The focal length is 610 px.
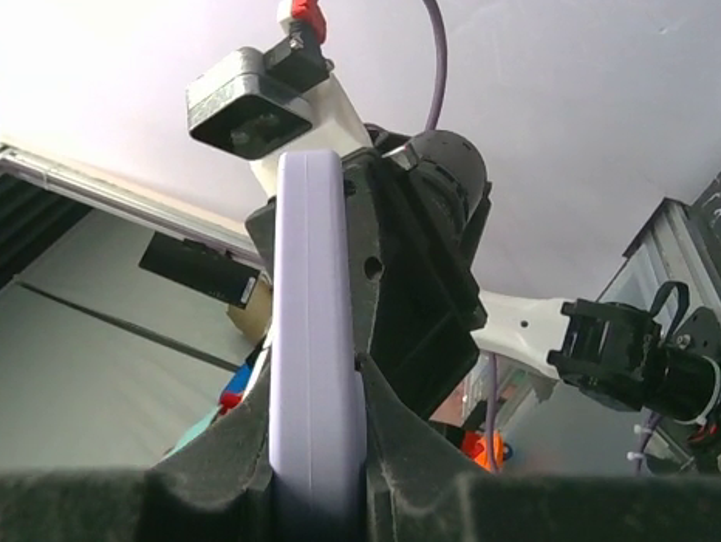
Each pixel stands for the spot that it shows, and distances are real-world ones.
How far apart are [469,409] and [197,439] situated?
1144 millimetres

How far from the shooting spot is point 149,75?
0.82 meters

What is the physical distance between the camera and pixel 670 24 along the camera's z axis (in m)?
0.67

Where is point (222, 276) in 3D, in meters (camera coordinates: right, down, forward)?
(-0.242, 0.010, 1.051)

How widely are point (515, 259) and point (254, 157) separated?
64.4 centimetres

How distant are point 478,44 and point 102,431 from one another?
2.68 metres

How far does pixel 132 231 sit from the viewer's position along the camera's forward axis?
381.9 centimetres

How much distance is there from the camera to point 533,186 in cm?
80.0

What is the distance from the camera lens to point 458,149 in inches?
13.40

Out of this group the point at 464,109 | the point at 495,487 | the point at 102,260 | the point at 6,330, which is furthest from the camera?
the point at 102,260

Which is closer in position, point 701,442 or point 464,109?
point 701,442

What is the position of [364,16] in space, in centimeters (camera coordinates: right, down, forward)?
(0.4, -30.0, 72.2)

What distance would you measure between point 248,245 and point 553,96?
461 mm

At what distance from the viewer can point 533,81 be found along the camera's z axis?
72.7 centimetres

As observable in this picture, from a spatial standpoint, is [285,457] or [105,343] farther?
[105,343]

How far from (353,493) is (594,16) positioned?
72.0 cm

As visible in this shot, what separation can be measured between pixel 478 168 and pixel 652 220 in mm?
547

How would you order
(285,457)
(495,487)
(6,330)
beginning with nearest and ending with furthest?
(495,487) < (285,457) < (6,330)

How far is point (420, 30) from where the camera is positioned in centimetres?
71.9

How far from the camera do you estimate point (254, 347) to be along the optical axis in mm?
3383

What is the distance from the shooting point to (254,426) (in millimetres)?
94

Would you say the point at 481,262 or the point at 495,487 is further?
the point at 481,262

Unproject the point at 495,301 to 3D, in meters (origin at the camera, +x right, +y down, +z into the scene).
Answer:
(0.123, 0.028, 0.559)
